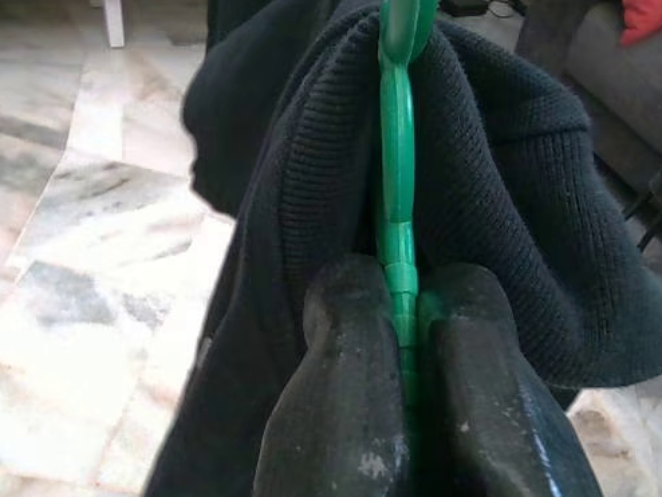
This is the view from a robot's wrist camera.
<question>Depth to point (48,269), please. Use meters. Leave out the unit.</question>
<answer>0.940</answer>
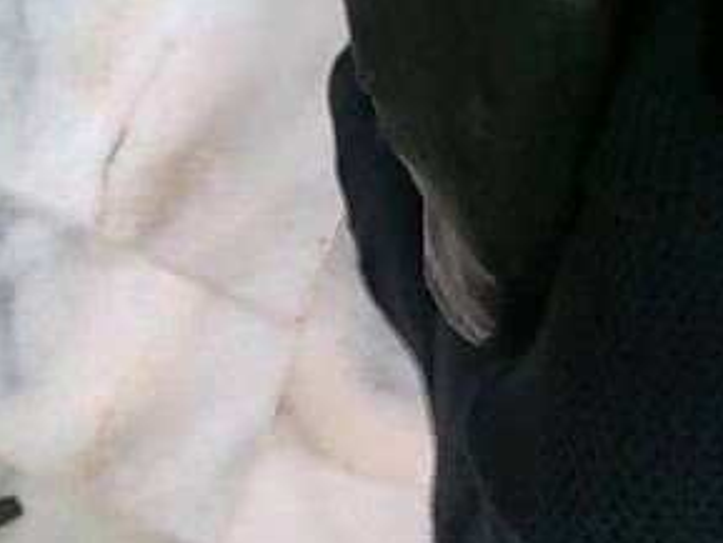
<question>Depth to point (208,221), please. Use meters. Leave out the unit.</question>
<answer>0.884</answer>
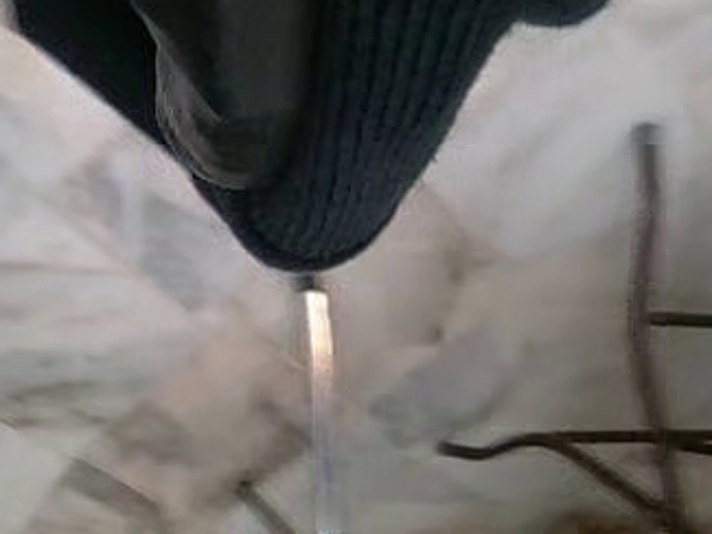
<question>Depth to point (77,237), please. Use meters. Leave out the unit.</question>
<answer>0.919</answer>
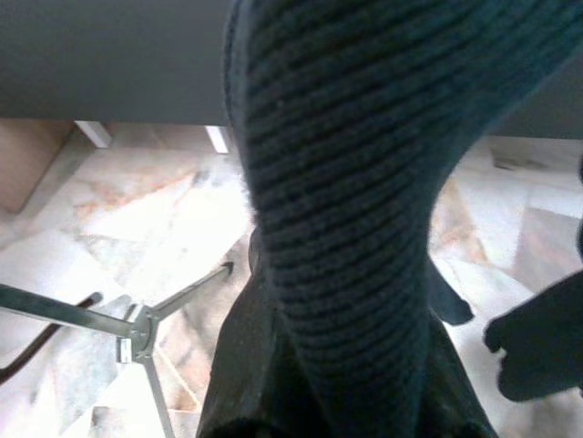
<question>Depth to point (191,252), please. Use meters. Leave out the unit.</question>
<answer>0.863</answer>
